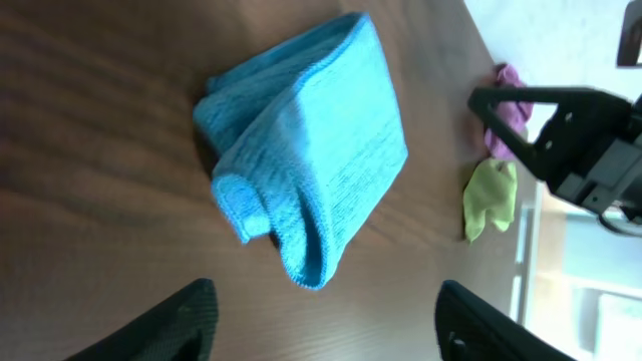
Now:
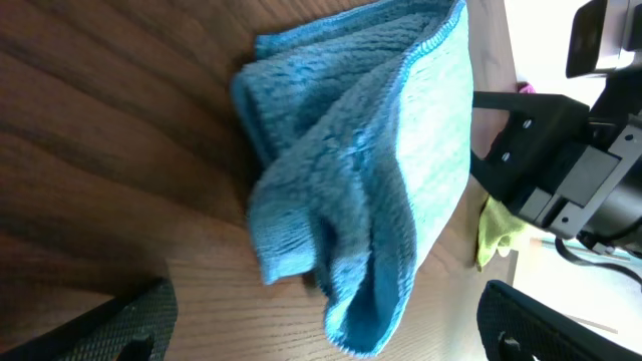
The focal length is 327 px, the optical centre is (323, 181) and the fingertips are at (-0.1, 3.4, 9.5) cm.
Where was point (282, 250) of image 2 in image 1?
[243, 214]
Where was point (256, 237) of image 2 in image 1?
[222, 206]
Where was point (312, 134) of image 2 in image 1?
[243, 140]
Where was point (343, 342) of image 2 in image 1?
[303, 281]
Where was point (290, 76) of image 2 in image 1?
[228, 104]
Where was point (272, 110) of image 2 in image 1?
[218, 127]
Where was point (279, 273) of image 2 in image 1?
[248, 232]
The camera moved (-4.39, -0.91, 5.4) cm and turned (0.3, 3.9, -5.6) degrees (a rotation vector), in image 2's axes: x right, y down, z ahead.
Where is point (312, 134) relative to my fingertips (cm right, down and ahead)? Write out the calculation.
Match in image 1: (243, 140)
Lens distortion: small
Corrected for the turn = (243, 140) rotated by (-0.3, -3.9, 5.6) degrees = (223, 132)
Parallax in x = 223 - 312 = -89 px
Pixels from centre = 223 - 323 = -100 px
Depth = (focal length · move right - pixels from centre · move ahead) / parallax = (327 · (-4.39) - (-100) · 5.4) / (-89) = (-1435.53 - (-540)) / (-89) = -895.53 / (-89) = 10.1 cm
Right of the camera = (x - centre x) · depth / focal length = (312 - 323) · 10.1 / 327 = -0.3 cm
Down from the camera = (y - centre y) · depth / focal length = (134 - 181) · 10.1 / 327 = -1.5 cm
From the fingertips = (right, down, depth) - fingertips = (-0.3, -1.5, 10.1) - (-0.1, 3.4, 9.5) = (-0.2, -4.9, 0.6) cm
Between the fingers? no
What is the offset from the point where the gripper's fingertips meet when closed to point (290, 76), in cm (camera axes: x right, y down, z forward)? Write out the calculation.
Match in image 1: (228, 104)
Lens distortion: small
Corrected for the turn = (228, 104) rotated by (-0.3, -3.9, 5.6) degrees = (212, 94)
Parallax in x = 212 - 290 = -78 px
Pixels from centre = 212 - 323 = -111 px
Depth = (focal length · move right - pixels from centre · move ahead) / parallax = (327 · (-4.39) - (-111) · 5.4) / (-78) = (-1435.53 - (-599.4)) / (-78) = -836.13 / (-78) = 10.7 cm
Right of the camera = (x - centre x) · depth / focal length = (290 - 323) · 10.7 / 327 = -1.1 cm
Down from the camera = (y - centre y) · depth / focal length = (76 - 181) · 10.7 / 327 = -3.4 cm
From the fingertips = (right, down, depth) - fingertips = (-1.1, -3.4, 10.7) - (-0.1, 3.4, 9.5) = (-1.0, -6.8, 1.2) cm
Between the fingers? no
